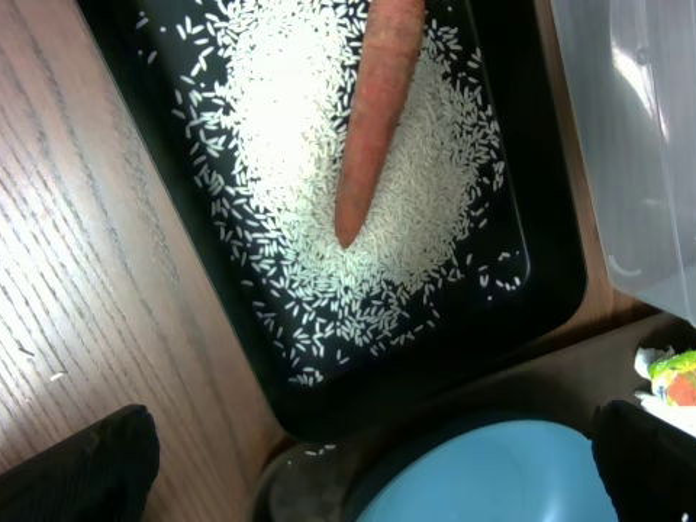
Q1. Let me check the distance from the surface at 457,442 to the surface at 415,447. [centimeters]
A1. That's roughly 3.4cm.

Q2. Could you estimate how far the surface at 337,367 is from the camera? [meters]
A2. It's about 0.276m away.

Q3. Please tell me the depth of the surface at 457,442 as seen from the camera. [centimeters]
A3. 31.1cm, roughly.

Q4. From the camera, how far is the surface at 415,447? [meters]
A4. 0.296m from the camera.

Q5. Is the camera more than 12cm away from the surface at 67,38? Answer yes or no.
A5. yes

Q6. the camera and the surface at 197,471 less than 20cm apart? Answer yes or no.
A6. no

